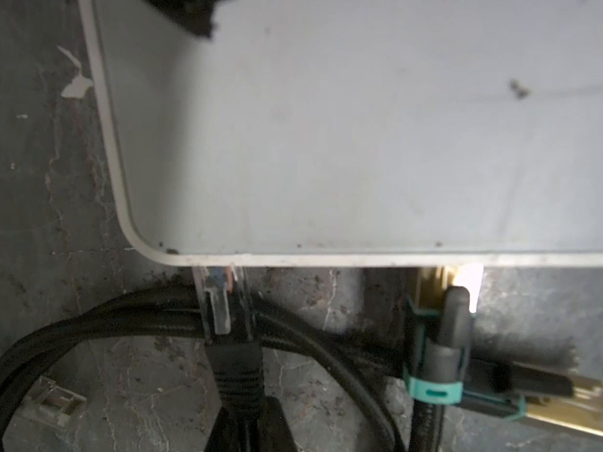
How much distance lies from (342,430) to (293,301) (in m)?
0.046

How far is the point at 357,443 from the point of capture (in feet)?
0.353

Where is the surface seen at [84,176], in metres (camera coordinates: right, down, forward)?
(-0.062, -0.013, 0.084)

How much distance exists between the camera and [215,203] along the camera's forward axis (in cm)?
6.1

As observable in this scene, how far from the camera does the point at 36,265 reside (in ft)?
0.305

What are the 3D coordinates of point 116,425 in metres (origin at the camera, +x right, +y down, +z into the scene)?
(-0.070, 0.071, 0.111)

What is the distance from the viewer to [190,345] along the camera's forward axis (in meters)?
0.099

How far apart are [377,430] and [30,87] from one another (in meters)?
0.131

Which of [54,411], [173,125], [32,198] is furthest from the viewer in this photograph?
[54,411]

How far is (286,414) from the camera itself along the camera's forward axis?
0.105m

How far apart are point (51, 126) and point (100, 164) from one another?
1.6cm

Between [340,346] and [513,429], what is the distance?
0.055 meters

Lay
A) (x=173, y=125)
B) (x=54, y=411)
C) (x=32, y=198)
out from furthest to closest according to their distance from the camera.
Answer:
1. (x=54, y=411)
2. (x=32, y=198)
3. (x=173, y=125)

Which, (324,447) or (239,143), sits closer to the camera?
(239,143)

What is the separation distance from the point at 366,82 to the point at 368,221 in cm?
2.2

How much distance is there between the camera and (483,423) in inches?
4.06

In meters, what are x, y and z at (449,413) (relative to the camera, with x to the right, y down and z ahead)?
(0.043, 0.052, 0.103)

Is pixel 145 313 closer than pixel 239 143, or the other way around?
pixel 239 143

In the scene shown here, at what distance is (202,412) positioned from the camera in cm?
10.7

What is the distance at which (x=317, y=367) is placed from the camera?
0.326ft

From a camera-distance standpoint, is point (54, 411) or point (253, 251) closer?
point (253, 251)

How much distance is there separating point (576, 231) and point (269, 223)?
5.3cm

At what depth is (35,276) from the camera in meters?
0.094
